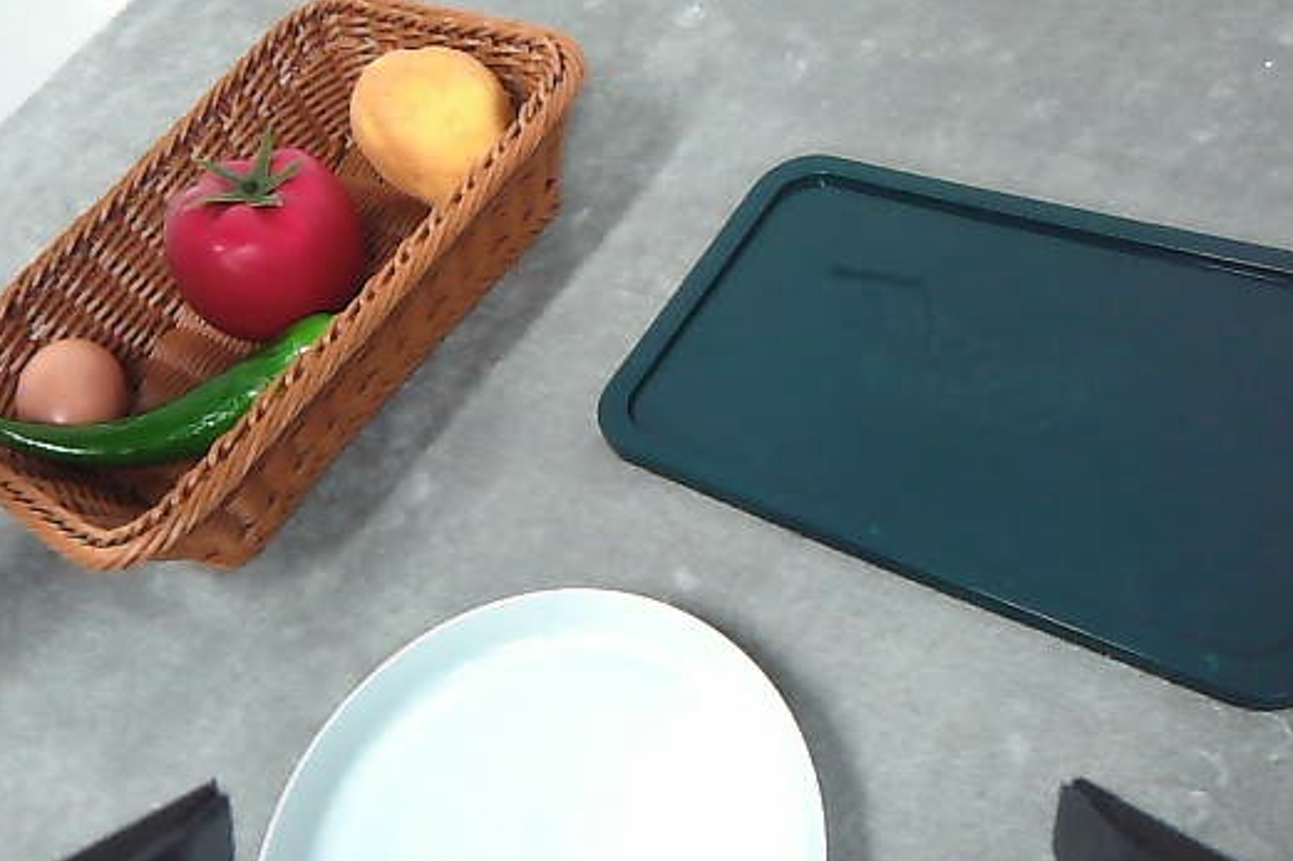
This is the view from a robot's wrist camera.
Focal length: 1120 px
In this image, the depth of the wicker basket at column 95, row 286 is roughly 524 millimeters.
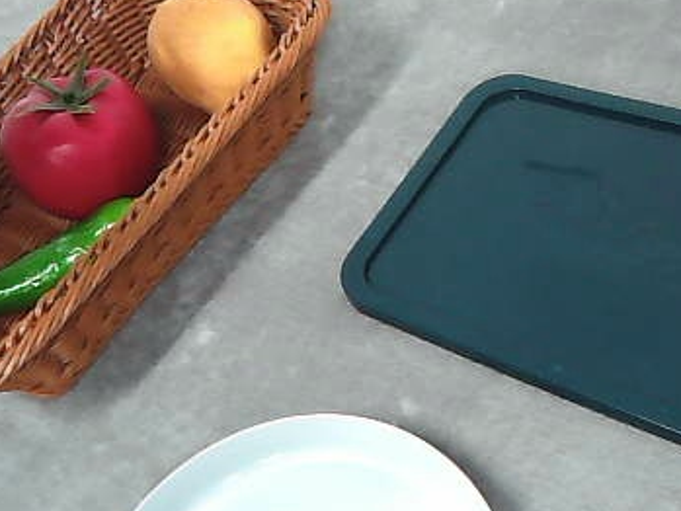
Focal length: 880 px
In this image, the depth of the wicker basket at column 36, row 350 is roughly 403 millimeters.
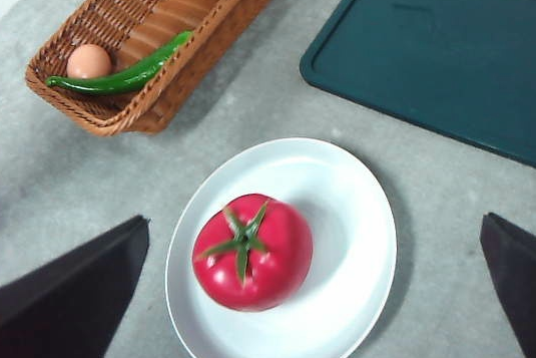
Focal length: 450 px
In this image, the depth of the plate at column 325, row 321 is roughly 318 millimeters.
